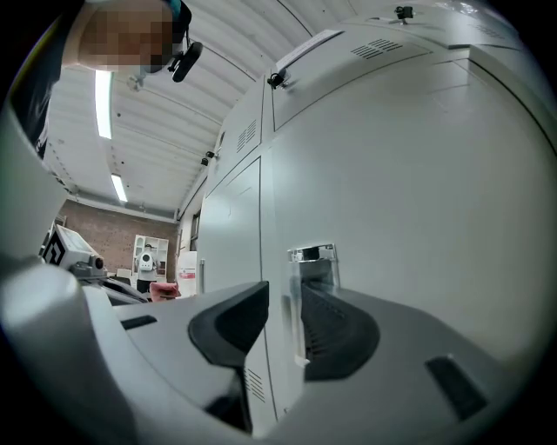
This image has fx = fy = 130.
How far away from the viewer does the point at (x=273, y=242) sit? A rough figure will do.
About 0.14 m from the camera.
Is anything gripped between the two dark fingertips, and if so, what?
No object is clearly gripped between the dark fingertips, though they are in front of a metallic fitting on the pale panel.
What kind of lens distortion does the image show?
Wide-angle fisheye distortion
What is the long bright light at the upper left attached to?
The long bright light is on the white ceiling.
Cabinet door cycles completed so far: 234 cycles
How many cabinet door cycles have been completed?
234 cycles
what is distance of the point at (x=338, y=170) to the camera
A rough figure will do.
The depth is 0.10 m.
